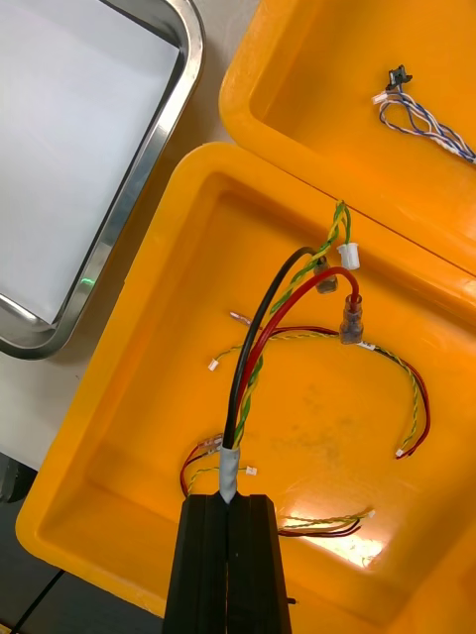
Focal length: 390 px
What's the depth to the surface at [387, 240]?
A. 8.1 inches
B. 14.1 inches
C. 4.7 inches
A
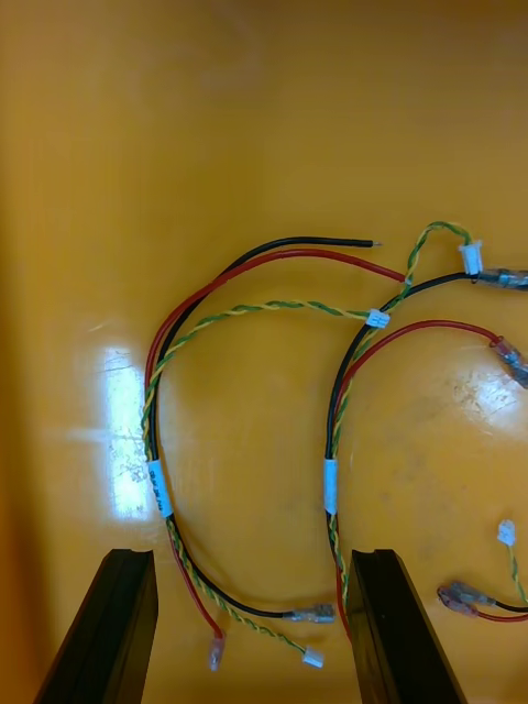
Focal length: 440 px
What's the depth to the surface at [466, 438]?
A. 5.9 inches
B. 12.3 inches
A
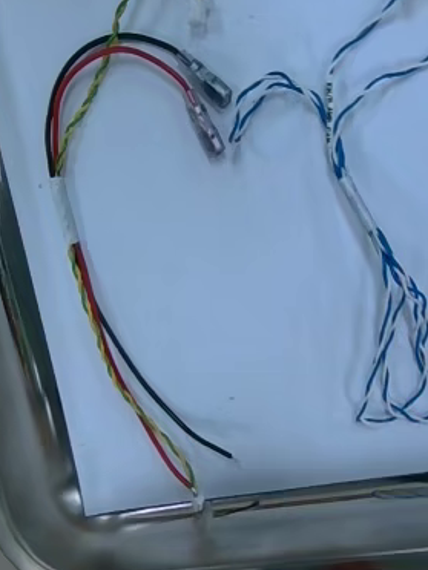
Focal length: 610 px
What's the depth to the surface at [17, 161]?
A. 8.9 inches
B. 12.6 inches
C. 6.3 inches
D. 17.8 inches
A
